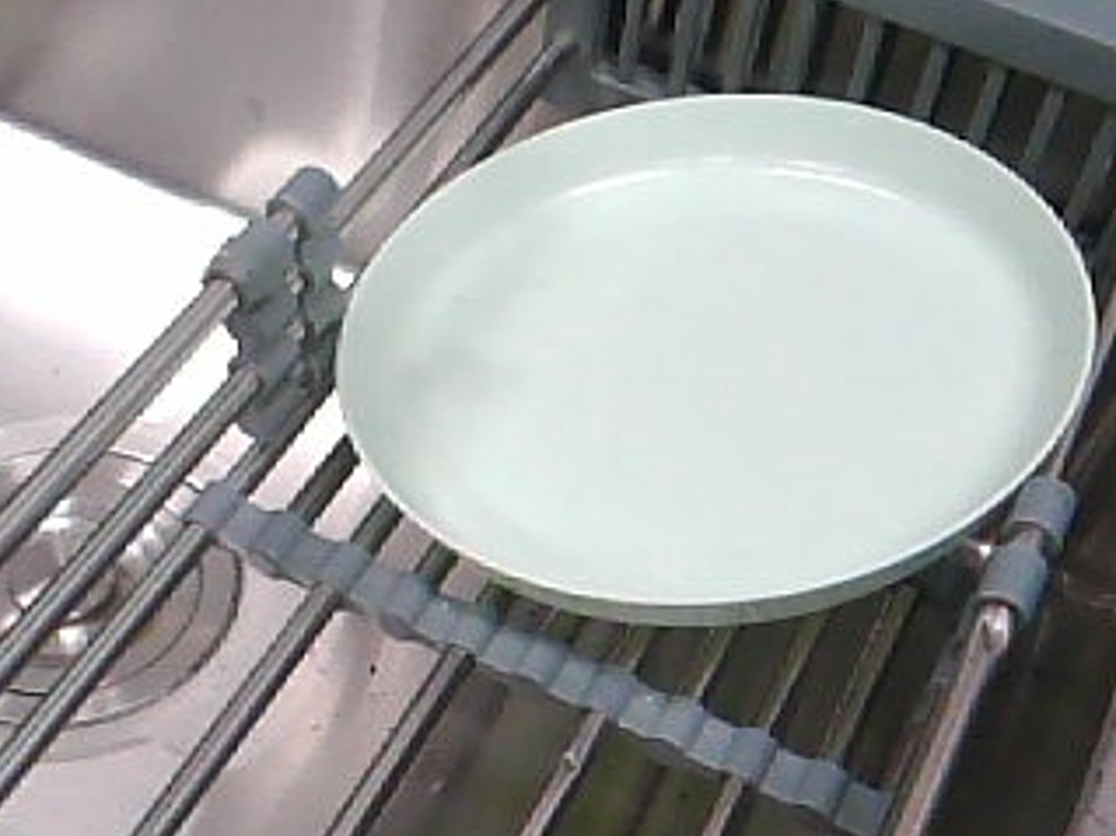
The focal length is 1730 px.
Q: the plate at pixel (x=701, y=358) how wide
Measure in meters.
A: About 0.172 m
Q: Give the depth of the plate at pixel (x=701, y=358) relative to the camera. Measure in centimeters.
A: About 43.2 cm
